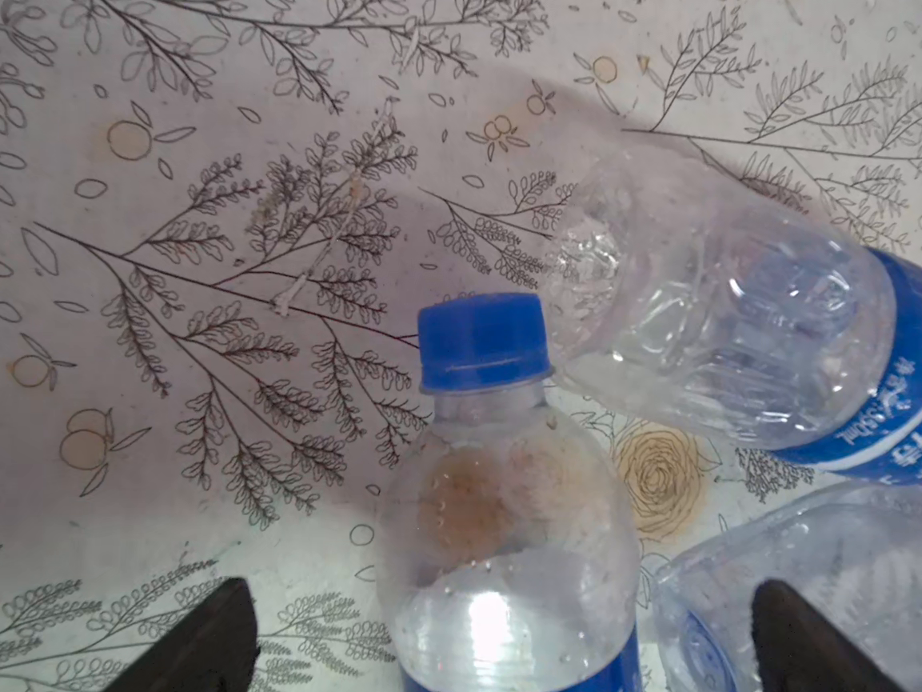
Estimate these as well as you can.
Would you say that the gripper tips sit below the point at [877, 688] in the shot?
no
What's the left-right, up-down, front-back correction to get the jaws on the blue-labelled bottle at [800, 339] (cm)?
7.1 cm right, then 1.9 cm up, then 5.2 cm forward
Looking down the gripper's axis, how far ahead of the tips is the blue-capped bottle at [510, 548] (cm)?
1.0 cm
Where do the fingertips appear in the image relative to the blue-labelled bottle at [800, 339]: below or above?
below
